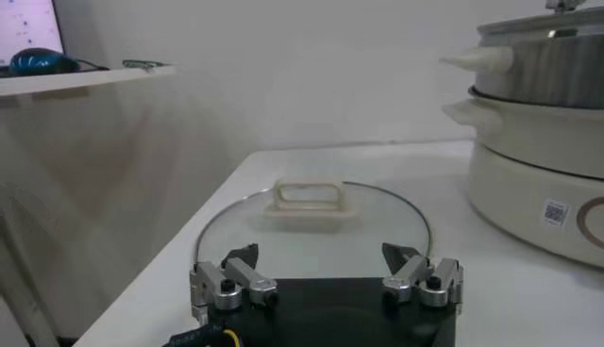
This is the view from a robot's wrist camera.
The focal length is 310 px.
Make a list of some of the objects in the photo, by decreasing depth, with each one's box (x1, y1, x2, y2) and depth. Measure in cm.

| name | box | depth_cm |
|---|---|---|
| blue computer mouse | [9, 48, 80, 76] | 41.3 |
| glass pot lid | [194, 181, 431, 278] | 39.3 |
| white electric cooking pot | [469, 143, 604, 267] | 27.5 |
| white electric cooking pot | [443, 91, 604, 178] | 25.8 |
| glass pot lid | [478, 7, 604, 42] | 23.3 |

